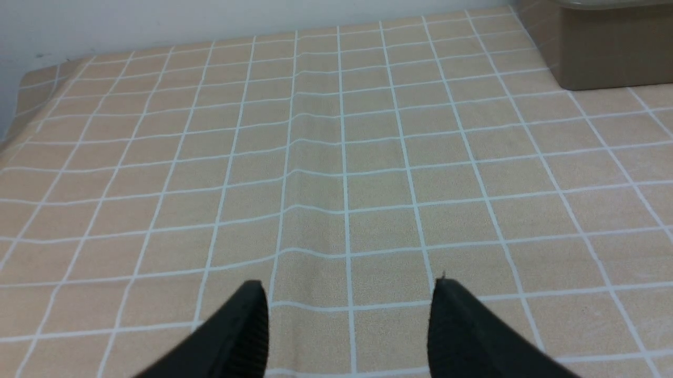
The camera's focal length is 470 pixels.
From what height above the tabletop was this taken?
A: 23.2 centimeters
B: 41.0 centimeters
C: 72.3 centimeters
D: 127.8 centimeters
A
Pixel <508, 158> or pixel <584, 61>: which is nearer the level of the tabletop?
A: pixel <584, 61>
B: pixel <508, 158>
B
